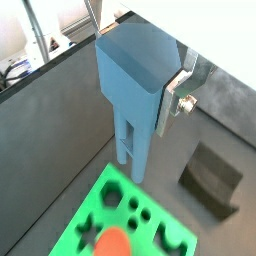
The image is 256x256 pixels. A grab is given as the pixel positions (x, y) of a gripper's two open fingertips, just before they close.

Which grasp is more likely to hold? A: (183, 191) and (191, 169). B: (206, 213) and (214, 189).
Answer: B

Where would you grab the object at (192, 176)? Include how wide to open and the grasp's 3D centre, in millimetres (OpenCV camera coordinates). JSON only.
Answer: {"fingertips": [[195, 203], [203, 181]], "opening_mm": 54, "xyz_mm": [183, 116, 379]}

